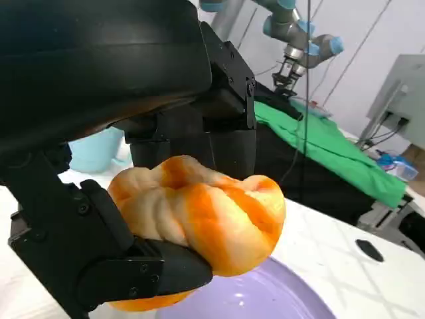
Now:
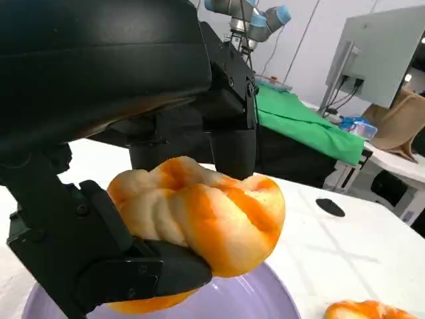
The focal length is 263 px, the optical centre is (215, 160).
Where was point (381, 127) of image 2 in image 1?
[421, 170]
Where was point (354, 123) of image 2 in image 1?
[393, 163]
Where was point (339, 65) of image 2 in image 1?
[385, 100]
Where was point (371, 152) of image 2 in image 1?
[412, 198]
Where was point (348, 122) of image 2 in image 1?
[387, 160]
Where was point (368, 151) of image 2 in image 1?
[409, 196]
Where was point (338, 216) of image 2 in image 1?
[377, 260]
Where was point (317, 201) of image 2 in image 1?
[357, 241]
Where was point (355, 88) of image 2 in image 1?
[398, 127]
